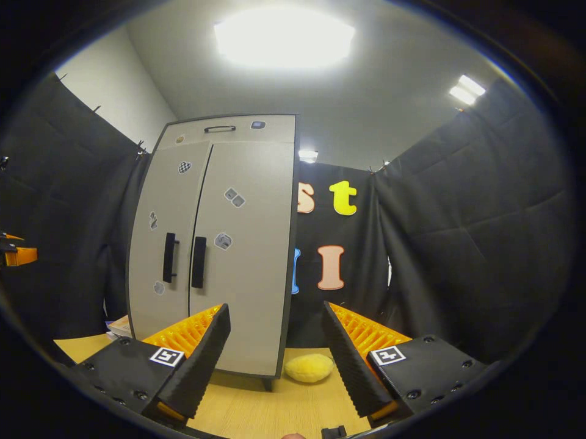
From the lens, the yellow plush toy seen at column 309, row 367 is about 48.5 centimeters away.
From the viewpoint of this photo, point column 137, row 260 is 43.9 centimeters away.
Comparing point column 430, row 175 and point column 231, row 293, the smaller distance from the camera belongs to point column 231, row 293.
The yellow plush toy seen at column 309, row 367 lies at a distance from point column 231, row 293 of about 44.0 centimeters.
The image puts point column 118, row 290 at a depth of 88.5 centimeters.
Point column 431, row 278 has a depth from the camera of 71.6 centimeters.
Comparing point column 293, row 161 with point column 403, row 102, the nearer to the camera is point column 293, row 161.
